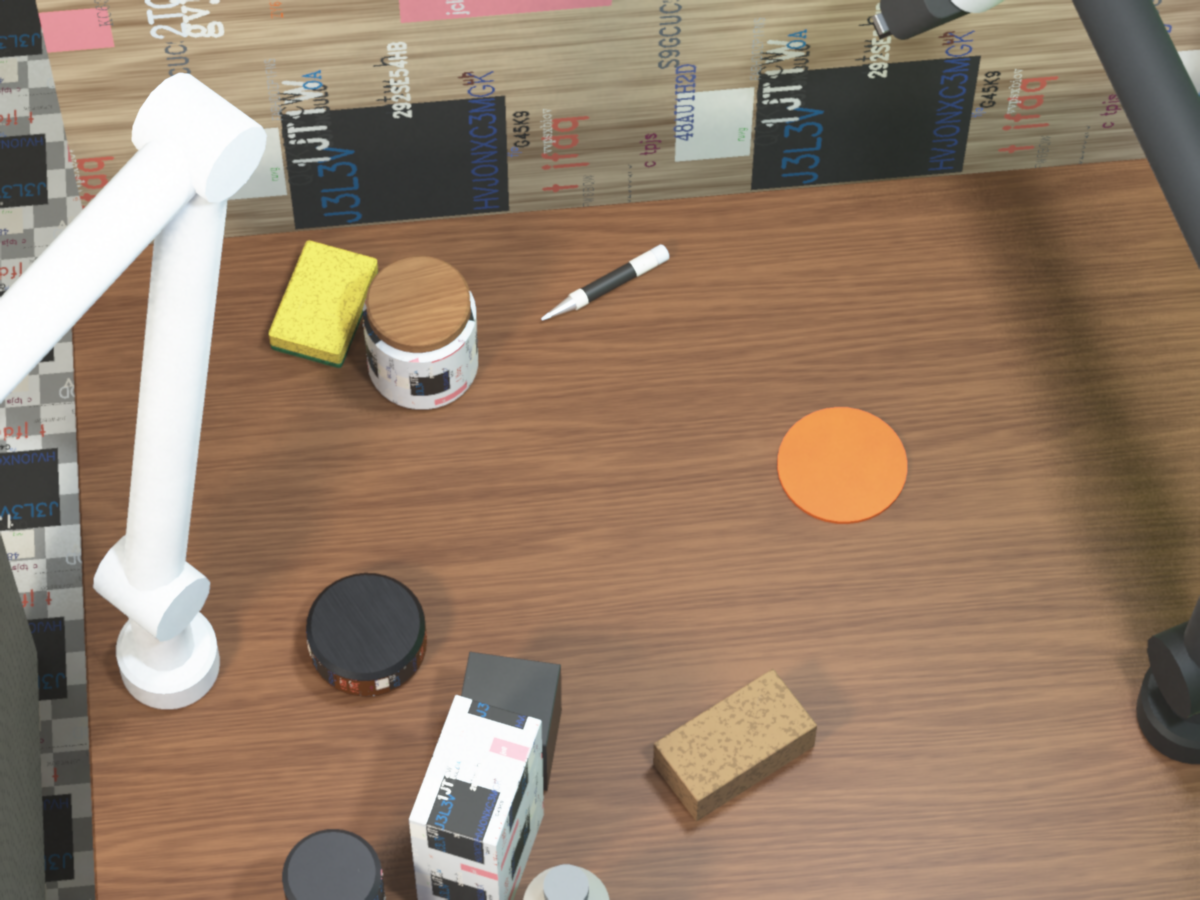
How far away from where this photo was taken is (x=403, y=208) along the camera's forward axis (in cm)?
318.9

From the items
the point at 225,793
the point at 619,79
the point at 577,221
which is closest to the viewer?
the point at 225,793

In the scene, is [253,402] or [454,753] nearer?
[454,753]

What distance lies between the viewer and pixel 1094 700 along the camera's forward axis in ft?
8.76

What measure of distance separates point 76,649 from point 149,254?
0.73m

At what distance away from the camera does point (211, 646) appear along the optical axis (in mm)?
2649

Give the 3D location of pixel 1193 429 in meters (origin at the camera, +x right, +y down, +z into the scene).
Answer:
(0.439, -0.015, 2.774)

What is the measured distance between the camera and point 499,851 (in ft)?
8.09

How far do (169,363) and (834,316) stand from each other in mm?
648

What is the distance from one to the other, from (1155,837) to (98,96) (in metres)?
1.03

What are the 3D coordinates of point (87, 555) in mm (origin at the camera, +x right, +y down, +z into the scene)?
(-372, 77, 2722)

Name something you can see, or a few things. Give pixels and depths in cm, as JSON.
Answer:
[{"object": "sponge", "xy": [323, 304], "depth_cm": 279.4}, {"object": "coaster", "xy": [842, 465], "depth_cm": 275.4}]

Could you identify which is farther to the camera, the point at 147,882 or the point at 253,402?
the point at 253,402

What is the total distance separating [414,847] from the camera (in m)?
2.49

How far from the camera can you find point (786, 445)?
276.2cm

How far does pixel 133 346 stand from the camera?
9.202 feet

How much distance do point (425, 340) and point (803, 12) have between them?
1.622 feet

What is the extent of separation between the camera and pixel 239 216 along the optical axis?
317.3cm
